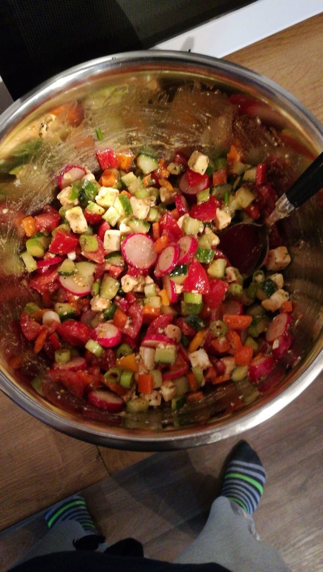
Between the mixed vegetable salad at (155, 283) and the red tomato piece at (75, 332), the distance is 7 centimetres.
To grasp the pink radish slice at (139, 250), the gripper must open about 3 centimetres.
Looking through the camera, the red tomato piece at (75, 332) is about 39 centimetres away.
The breadth of the red tomato piece at (75, 332) is about 2 centimetres.
The breadth of the mixed vegetable salad at (155, 283) is about 22 centimetres.
